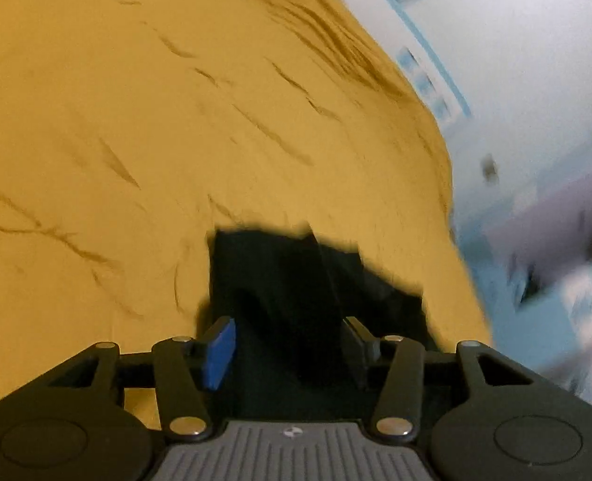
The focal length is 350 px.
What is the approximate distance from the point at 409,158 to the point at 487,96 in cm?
84.0

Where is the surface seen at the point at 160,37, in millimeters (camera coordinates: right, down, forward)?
(-169, -253, 360)

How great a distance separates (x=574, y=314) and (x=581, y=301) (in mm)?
78

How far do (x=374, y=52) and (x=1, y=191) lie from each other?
1470 millimetres

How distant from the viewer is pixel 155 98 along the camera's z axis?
298mm

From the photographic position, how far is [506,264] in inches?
76.55

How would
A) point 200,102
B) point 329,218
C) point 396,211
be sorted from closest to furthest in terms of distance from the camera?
point 200,102 < point 329,218 < point 396,211

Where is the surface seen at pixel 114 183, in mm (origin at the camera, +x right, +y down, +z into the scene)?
(-125, -39, 216)

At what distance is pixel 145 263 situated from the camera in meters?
0.211

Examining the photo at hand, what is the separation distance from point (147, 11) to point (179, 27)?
0.062 metres

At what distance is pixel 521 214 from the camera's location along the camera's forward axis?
1697mm

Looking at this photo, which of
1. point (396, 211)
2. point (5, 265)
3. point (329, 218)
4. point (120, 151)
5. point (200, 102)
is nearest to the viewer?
point (5, 265)

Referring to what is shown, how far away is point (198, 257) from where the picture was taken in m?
0.254

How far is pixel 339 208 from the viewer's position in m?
0.539

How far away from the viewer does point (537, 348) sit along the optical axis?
4.808 ft

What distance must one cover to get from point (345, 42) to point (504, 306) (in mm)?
1632

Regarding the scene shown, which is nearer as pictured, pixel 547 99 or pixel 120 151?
pixel 120 151

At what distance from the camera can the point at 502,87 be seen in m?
1.594

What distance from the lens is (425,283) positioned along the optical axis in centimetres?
69.9

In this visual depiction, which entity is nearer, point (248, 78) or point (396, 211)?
point (248, 78)

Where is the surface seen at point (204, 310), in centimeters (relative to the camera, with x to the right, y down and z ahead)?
(-6.3, 4.8, 23.3)

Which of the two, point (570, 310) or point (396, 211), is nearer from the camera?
point (396, 211)

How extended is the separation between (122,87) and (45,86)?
0.084m
